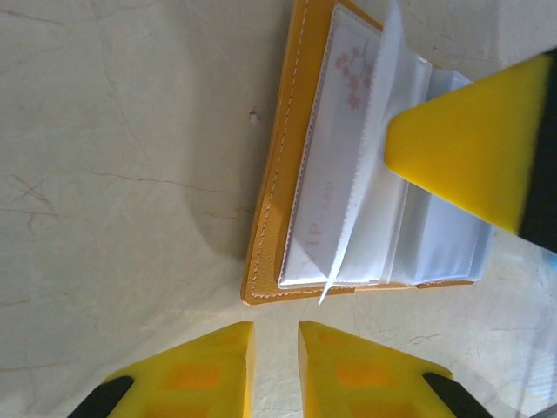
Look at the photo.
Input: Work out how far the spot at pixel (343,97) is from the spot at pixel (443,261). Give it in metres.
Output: Close to 0.101 m.
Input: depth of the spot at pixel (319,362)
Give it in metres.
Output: Depth: 0.068 m.
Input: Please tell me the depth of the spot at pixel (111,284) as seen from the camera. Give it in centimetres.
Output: About 9.4 cm from the camera.
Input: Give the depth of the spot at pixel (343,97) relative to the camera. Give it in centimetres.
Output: That's 11.7 cm.
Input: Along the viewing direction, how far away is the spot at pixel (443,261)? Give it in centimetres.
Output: 16.7 cm.
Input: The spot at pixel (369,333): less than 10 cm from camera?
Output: no
